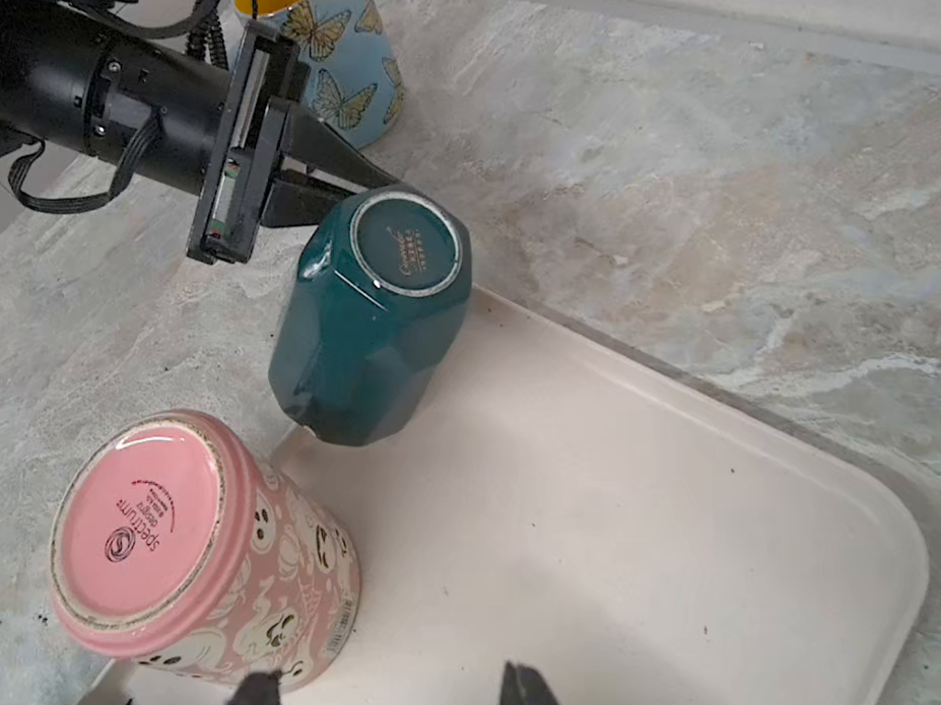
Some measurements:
1. The pink mug at (202, 570) — real length? A rough figure will do. Say it as you would aloud.
five inches
2. I'm trying to tell which is farther from the camera, the butterfly mug at (317, 0) or the beige tray.
the butterfly mug
3. What's the spatial distance between the pink mug at (202, 570) and the butterfly mug at (317, 0)? A rough figure will do. Say it as you would aloud.
thirteen inches
